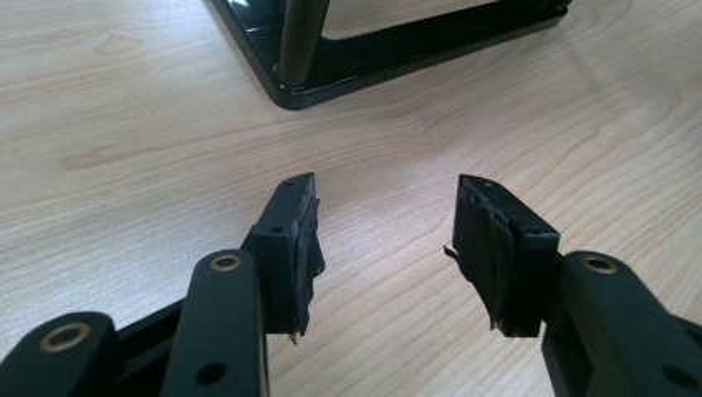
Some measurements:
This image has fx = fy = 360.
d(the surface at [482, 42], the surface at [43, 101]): 10 inches
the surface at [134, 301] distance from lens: 5 inches
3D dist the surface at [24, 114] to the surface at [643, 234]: 13 inches
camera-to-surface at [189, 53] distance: 7 inches
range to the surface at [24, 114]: 6 inches
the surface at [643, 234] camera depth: 9 inches
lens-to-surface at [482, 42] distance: 10 inches
